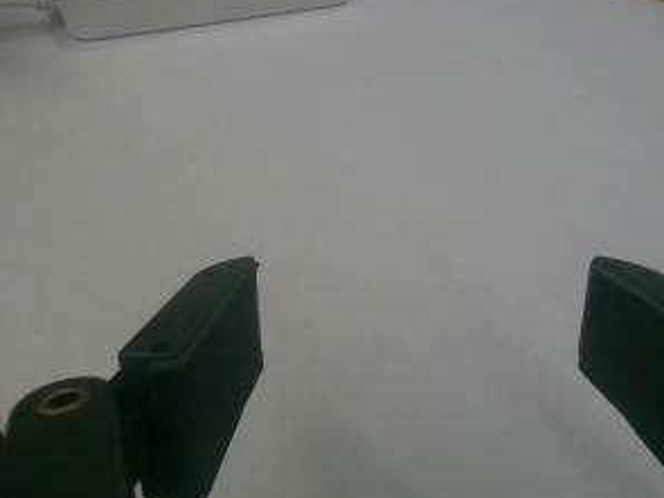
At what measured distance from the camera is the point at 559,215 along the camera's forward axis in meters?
0.215

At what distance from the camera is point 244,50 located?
33.4cm

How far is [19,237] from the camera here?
215 millimetres

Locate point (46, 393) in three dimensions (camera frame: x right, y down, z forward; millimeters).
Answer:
(-37, 19, 66)

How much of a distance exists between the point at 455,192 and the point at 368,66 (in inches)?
5.12

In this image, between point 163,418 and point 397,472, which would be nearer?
point 163,418

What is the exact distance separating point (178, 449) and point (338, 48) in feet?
1.028

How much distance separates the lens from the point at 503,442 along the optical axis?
0.479 feet

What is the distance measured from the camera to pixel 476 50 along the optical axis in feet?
1.079

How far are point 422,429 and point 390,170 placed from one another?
0.431ft

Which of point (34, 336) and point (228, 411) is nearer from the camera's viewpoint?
point (228, 411)

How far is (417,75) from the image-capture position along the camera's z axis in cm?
30.6

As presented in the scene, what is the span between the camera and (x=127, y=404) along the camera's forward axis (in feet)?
0.221

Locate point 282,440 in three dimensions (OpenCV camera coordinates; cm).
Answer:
(-1.5, 5.9, 15.0)

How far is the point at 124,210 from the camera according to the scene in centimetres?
22.5

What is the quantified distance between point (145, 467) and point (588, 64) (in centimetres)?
34.8

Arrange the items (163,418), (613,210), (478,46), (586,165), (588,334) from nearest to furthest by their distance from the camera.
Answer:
(163,418) → (588,334) → (613,210) → (586,165) → (478,46)

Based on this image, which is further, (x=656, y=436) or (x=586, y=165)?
(x=586, y=165)

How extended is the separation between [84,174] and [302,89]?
12.9 centimetres

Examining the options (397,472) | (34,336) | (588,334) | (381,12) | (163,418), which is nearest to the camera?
(163,418)

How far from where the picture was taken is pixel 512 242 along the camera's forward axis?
0.672ft

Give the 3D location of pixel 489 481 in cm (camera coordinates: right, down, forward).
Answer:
(4.6, 6.8, 13.9)

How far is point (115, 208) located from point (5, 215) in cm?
4.7
